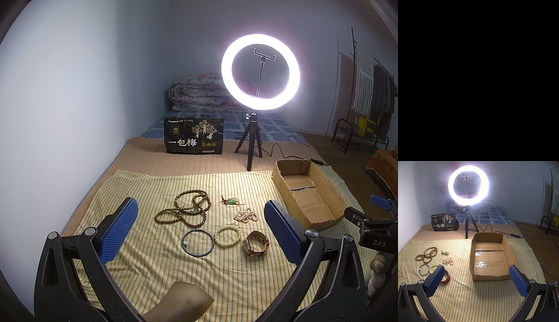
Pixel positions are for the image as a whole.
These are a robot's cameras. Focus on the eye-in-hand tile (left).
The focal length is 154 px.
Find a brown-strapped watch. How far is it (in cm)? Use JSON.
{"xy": [256, 246], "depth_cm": 27.8}
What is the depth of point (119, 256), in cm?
24.7
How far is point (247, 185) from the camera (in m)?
0.45
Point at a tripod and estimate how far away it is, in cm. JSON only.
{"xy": [251, 138], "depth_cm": 51.5}
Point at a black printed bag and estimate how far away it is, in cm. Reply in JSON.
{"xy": [194, 139], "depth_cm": 59.6}
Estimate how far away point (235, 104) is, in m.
1.22
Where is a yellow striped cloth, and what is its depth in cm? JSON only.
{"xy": [149, 260], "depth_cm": 25.0}
